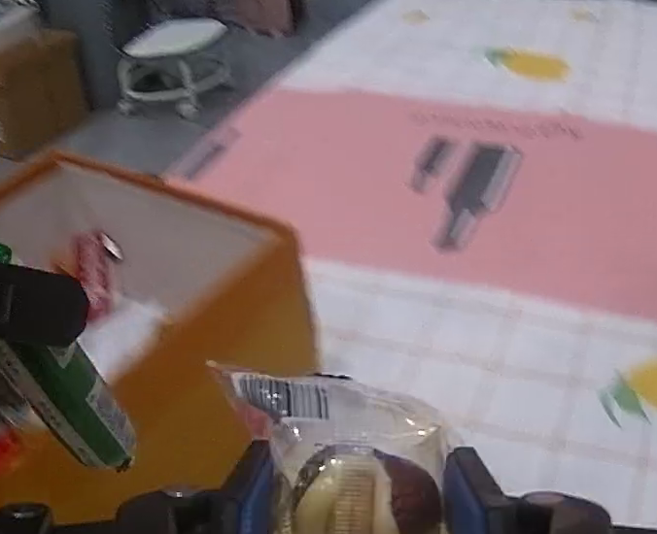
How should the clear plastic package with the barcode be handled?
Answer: Hold it gently but securely so the thin wrapping doesn't tear and the contents aren't crushed.
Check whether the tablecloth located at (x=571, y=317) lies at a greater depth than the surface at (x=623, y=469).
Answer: yes
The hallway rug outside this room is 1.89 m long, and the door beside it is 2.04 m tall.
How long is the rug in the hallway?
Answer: The hallway rug is 1.89 m long.
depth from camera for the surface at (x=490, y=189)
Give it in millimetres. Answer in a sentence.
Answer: The z-distance from the camera to the surface at (x=490, y=189) is 584 mm.
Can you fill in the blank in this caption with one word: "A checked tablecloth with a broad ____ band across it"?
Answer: Pink
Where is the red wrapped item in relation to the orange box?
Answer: Inside the box
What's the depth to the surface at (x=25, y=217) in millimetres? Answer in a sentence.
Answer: The surface at (x=25, y=217) appears at a camera distance of 451 mm.
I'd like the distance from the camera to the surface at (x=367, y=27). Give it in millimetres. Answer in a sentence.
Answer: Looking through the camera, the surface at (x=367, y=27) is about 947 mm away.
